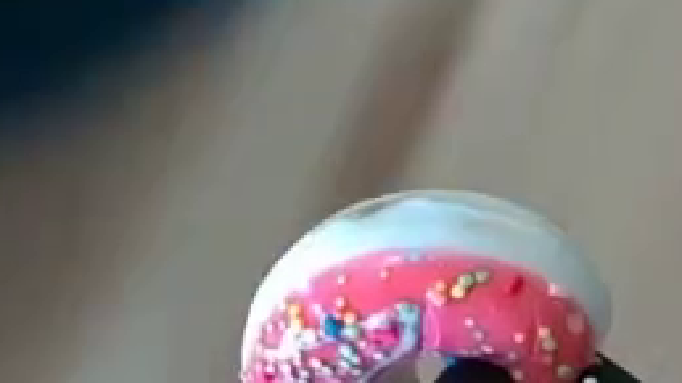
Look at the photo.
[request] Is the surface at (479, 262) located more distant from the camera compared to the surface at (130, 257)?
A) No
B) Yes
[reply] A
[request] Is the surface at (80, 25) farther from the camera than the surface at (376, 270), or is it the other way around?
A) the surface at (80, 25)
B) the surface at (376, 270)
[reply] A
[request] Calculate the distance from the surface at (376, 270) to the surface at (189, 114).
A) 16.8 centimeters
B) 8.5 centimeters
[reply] B
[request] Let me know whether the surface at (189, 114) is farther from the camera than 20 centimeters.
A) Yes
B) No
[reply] B
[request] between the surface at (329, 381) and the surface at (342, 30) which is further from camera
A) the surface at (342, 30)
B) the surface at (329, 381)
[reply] A
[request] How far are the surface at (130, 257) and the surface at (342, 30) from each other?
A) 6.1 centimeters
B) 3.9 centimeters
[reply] A
